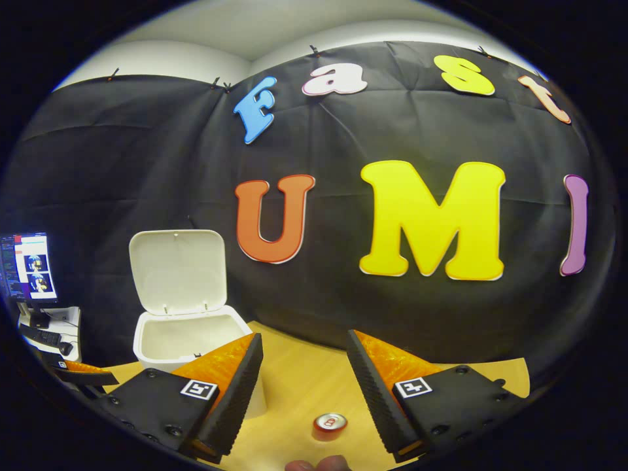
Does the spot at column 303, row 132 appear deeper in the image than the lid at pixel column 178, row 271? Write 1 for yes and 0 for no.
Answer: 1
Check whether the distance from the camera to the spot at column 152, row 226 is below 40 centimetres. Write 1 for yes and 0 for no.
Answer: 0
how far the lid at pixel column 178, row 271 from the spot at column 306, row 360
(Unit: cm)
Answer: 47.5 centimetres
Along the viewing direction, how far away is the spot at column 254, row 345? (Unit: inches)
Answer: 4.8 inches
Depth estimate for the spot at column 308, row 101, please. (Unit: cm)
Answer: 54.6 centimetres
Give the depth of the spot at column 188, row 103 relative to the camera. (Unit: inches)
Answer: 25.4 inches
